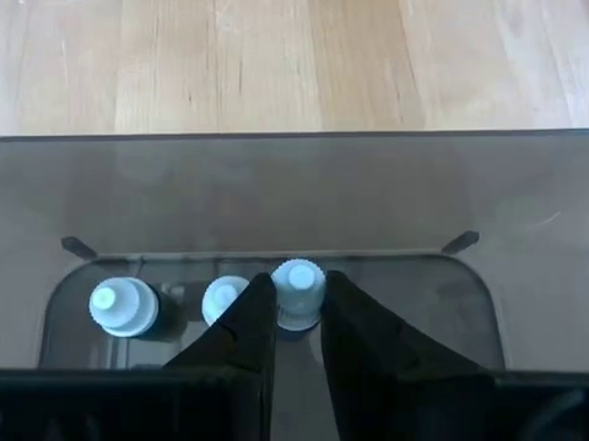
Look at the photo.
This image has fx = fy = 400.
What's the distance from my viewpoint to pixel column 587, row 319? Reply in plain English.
Pixel column 587, row 319 sits about 0.167 m away.
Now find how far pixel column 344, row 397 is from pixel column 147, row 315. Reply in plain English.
My estimate is 0.066 m.
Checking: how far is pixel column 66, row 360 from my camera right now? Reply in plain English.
It's 0.142 m away.
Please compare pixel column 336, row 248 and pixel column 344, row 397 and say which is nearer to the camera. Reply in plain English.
It's pixel column 344, row 397.
